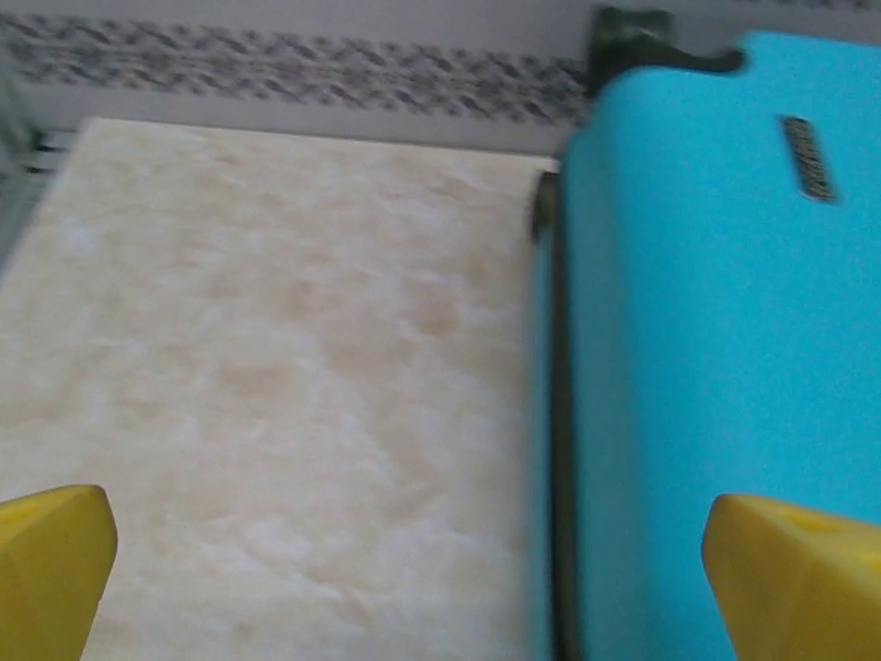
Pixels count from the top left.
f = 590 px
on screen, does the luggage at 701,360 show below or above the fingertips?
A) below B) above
B
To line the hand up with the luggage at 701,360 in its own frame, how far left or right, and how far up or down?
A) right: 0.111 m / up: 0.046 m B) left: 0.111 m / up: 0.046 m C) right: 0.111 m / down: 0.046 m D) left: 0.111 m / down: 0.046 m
C
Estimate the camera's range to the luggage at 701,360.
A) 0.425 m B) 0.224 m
B
